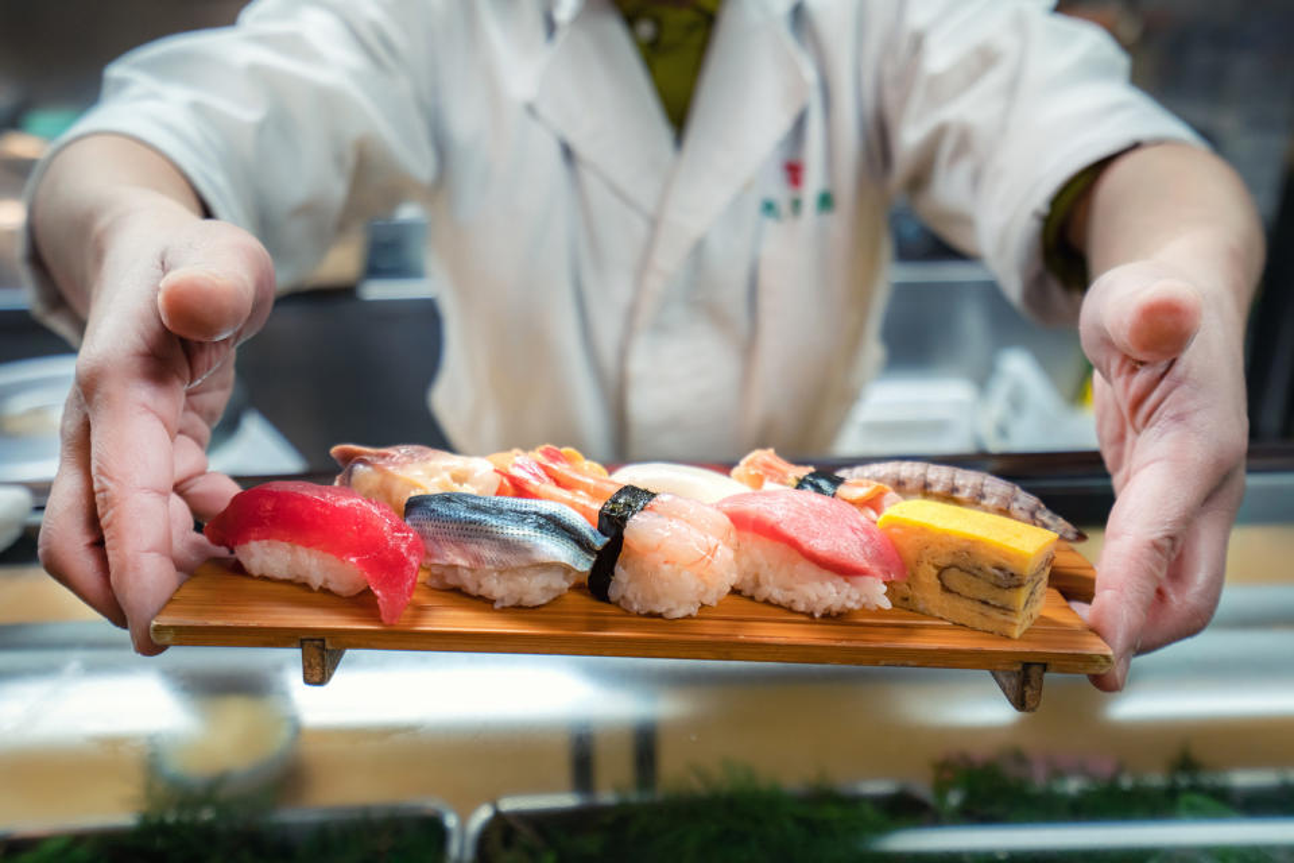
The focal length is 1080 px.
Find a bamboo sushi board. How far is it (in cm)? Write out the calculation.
Position in the image: (624, 630)
Edge pixels: (159, 616), (1110, 650)
Span in the image = √((1110 − 159)² + (650 − 616)²) = 952 px
Real span ≈ 29.2 cm
Distance = focal length × real span / span in the image = 1080 × 29.2 / 952 = 33.1 cm
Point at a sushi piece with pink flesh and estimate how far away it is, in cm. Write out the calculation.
Position in the image: (321, 540)
Edge pixels: (221, 513), (415, 567)
Span in the image = √((415 − 221)² + (567 − 513)²) = 201 px
Real span ≈ 6.5 cm
Distance = focal length × real span / span in the image = 1080 × 6.5 / 201 = 34.9 cm
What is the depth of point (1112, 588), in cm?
34.3
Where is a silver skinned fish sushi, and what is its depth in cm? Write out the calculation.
Position in the image: (502, 546)
Edge pixels: (405, 519), (591, 560)
Span in the image = √((591 − 405)² + (560 − 519)²) = 190 px
Real span ≈ 6.1 cm
Distance = focal length × real span / span in the image = 1080 × 6.1 / 190 = 34.7 cm
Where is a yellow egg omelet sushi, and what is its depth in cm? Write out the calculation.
Position in the image: (969, 565)
Edge pixels: (878, 525), (1045, 593)
Span in the image = √((1045 − 878)² + (593 − 525)²) = 180 px
Real span ≈ 5.6 cm
Distance = focal length × real span / span in the image = 1080 × 5.6 / 180 = 33.6 cm
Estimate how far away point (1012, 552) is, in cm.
32.1
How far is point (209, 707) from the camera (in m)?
0.363
